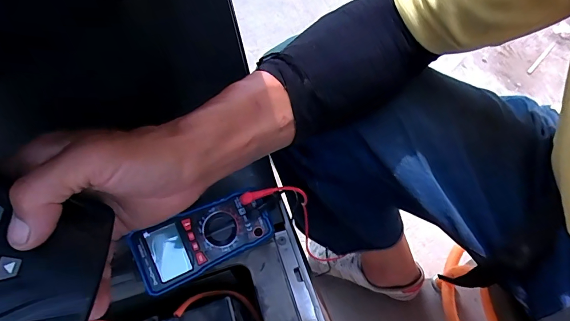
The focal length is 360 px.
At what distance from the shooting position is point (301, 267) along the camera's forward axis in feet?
1.349

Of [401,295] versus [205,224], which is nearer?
[205,224]

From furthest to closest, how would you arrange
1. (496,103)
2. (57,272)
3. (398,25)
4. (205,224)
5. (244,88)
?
1. (496,103)
2. (205,224)
3. (398,25)
4. (244,88)
5. (57,272)

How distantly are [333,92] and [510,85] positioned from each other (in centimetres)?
82.4

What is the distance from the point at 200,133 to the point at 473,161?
0.968ft

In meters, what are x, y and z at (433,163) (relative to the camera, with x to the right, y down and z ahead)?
(0.159, 0.003, 0.391)

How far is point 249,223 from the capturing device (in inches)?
15.25

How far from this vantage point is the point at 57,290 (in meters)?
0.204

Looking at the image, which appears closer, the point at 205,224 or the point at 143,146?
the point at 143,146

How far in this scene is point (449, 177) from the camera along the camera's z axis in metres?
0.391

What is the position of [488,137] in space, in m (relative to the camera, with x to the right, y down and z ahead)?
(0.219, -0.025, 0.393)

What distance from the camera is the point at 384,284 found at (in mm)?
638

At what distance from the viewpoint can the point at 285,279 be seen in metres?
0.389

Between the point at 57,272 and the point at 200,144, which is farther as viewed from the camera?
the point at 200,144

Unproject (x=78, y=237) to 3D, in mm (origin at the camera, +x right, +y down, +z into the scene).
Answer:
(-124, 47, 220)

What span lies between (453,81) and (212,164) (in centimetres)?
31.0

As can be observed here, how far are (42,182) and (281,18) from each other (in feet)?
2.971

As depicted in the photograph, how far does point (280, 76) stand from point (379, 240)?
36.1 cm

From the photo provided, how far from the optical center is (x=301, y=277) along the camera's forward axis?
1.325 ft

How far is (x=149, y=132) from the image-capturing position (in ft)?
0.756

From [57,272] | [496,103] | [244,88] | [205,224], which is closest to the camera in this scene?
[57,272]

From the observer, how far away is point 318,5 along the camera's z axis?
103.7 centimetres

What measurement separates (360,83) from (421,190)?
0.491 feet
